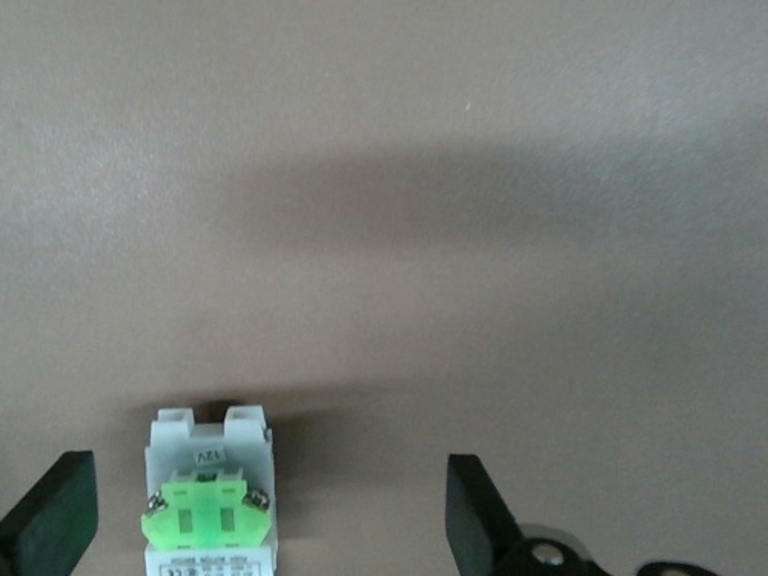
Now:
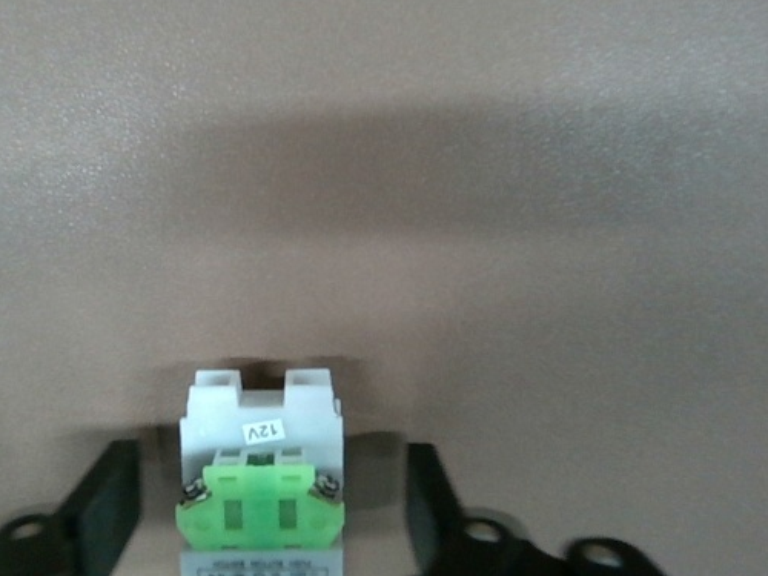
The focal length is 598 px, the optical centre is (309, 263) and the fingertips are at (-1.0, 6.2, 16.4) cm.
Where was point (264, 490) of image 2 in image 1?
[209, 501]
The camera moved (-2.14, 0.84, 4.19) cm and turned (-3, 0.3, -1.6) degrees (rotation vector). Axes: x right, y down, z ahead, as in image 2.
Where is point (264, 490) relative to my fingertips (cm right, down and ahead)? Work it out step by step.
In image 1: (209, 501)
Lens distortion: small
With the camera's turn undone = (209, 501) rotated by (3, -0.3, 1.6) degrees = (202, 463)
Disparity in x = 202 - 264 = -62 px
Pixels from centre = 202 - 309 = -107 px
Depth = (focal length · move right - pixels from centre · move ahead) / disparity = (598 · (-2.14) - (-107) · 4.19) / (-62) = (-1279.72 - (-448.33)) / (-62) = -831.39 / (-62) = 13.4 cm
Right of the camera = (x - centre x) · depth / focal length = (264 - 309) · 13.4 / 598 = -1.0 cm
Down from the camera = (y - centre y) · depth / focal length = (490 - 263) · 13.4 / 598 = 5.1 cm
Offset = (right, down, depth) - fingertips = (-1.0, 5.1, 13.4) - (-1.0, 6.2, 16.4) = (0.0, -1.1, -3.0) cm
If I closed now, would that point be between the fingertips? maybe
